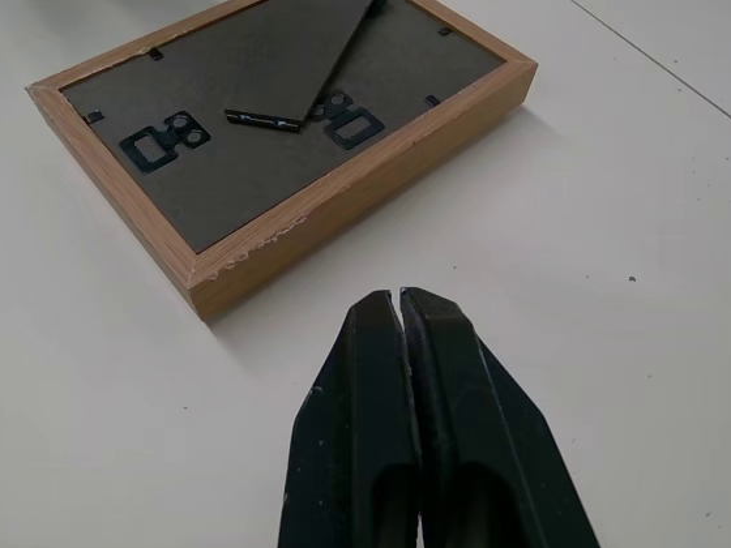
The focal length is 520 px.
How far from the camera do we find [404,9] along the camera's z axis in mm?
226

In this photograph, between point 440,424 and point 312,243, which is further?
point 312,243

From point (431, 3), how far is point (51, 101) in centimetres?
16.4

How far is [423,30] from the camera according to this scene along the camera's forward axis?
0.219m

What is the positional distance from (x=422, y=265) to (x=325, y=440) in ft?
0.429

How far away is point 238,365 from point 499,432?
11.7 cm

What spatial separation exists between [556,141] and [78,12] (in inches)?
9.78

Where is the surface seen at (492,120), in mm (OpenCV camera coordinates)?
(54, -66, 219)

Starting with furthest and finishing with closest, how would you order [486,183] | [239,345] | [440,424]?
1. [486,183]
2. [239,345]
3. [440,424]

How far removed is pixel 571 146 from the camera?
8.94 inches

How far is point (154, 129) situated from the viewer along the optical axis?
0.182m

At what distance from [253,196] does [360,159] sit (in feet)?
0.129

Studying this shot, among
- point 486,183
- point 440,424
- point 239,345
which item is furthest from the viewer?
point 486,183

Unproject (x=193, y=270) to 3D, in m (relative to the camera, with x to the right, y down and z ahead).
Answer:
(-0.051, -0.001, 0.151)

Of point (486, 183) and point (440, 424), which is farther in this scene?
point (486, 183)

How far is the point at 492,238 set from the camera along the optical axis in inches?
7.80

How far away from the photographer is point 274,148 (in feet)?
0.588

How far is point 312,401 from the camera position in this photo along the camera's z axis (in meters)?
0.069

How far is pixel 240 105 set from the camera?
0.610 ft

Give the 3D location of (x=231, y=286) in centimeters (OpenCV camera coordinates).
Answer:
(-4.3, 0.4, 16.3)

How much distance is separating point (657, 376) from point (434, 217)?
0.307ft

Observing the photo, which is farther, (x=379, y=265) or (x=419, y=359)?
(x=379, y=265)

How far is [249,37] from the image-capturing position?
0.211 meters
